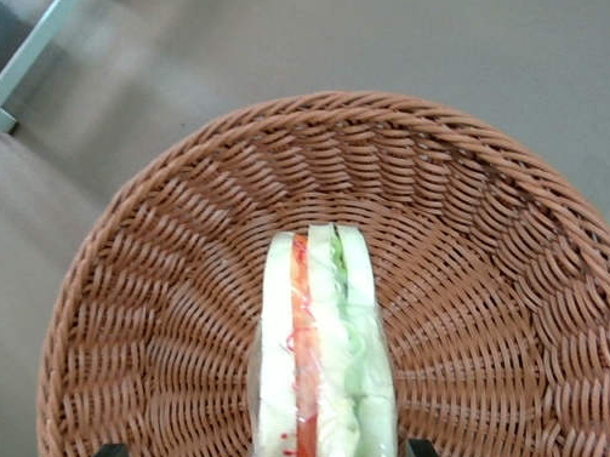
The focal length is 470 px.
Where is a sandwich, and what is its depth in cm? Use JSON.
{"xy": [328, 390], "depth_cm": 16.8}
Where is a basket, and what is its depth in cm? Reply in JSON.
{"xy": [514, 281], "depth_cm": 24.3}
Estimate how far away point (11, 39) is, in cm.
35.9
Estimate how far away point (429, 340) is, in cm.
24.9
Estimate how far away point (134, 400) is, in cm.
27.5
